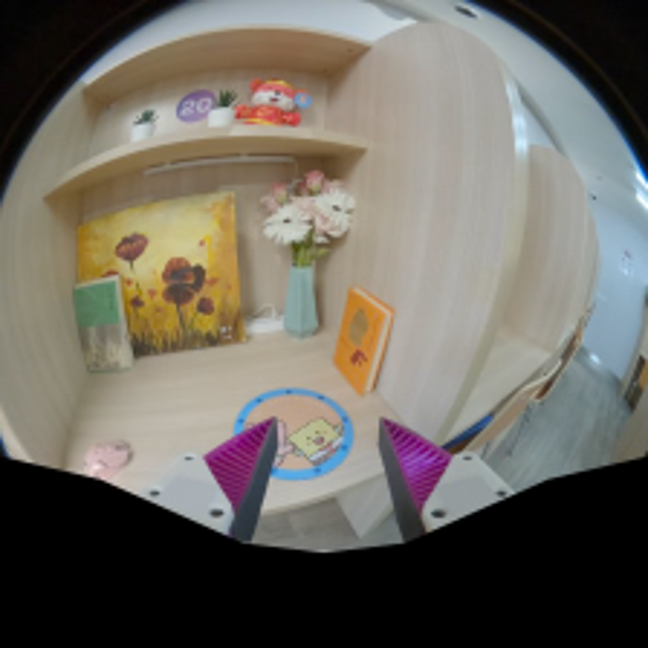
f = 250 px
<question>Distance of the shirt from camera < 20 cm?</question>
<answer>I can't tell, because I don't see any shirt.</answer>
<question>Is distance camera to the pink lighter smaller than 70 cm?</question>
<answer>The camera can't see the pink lighter from here.</answer>
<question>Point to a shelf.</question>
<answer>(203,146)</answer>
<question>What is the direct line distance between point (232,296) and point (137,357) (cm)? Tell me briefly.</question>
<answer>Estimated: 33.2 cm.</answer>
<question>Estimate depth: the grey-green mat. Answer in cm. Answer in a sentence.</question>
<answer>There isn't a grey-green mat in this view.</answer>
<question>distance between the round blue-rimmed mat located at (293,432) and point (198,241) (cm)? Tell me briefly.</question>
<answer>Estimated: 48.5 cm.</answer>
